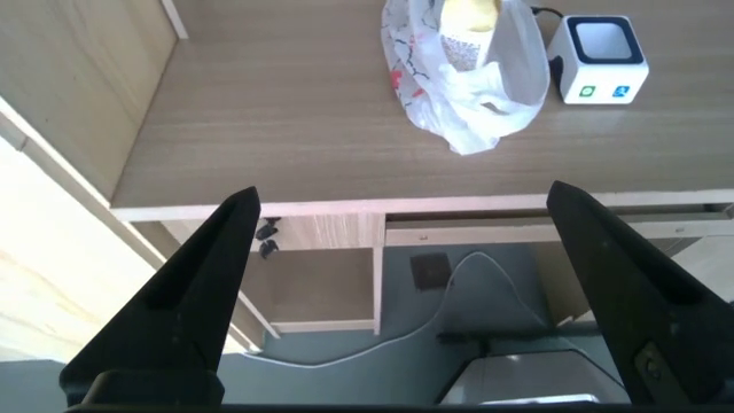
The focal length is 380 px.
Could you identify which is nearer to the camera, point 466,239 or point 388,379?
point 466,239

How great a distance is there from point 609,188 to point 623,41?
0.212 meters

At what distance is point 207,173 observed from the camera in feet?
1.482

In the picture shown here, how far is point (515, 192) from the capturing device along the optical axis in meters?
0.432

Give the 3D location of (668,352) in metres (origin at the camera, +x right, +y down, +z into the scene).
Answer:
(0.062, 0.027, 0.077)

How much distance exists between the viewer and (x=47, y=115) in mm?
350

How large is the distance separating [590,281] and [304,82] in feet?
1.655

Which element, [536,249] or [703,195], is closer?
[703,195]

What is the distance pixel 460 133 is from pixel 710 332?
389 millimetres

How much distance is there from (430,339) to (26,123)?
937 millimetres

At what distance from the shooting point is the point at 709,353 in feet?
0.228

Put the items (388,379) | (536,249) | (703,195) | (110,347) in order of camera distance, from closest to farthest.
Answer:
(110,347) < (703,195) < (388,379) < (536,249)

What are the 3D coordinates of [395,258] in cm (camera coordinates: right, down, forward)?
(9.7, 12.5, 115.2)

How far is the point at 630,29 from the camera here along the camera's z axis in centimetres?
49.9

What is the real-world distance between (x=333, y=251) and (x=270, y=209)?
0.635 meters

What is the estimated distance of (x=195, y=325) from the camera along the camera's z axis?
0.088 m

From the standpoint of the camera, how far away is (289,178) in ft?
1.462

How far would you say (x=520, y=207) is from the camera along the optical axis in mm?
444

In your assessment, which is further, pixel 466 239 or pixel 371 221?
pixel 466 239

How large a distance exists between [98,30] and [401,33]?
34.9 centimetres

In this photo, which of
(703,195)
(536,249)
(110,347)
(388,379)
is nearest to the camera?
(110,347)

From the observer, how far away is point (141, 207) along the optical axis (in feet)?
1.411

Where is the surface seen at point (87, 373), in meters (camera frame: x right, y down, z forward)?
(-0.050, 0.028, 0.070)
